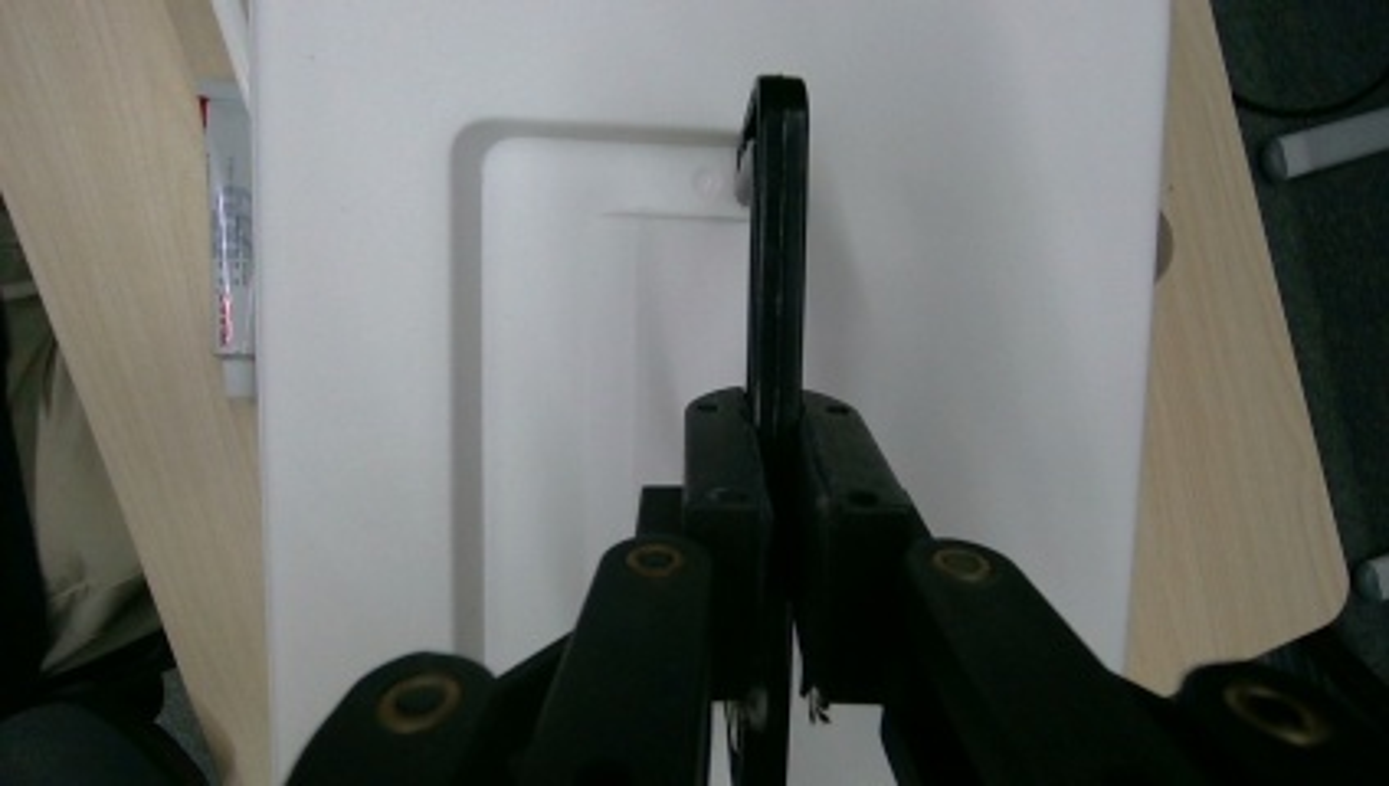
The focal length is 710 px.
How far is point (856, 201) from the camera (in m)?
0.121
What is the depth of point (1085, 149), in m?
0.127
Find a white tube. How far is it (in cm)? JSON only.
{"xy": [224, 109], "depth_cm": 30.3}
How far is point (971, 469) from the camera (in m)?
0.132
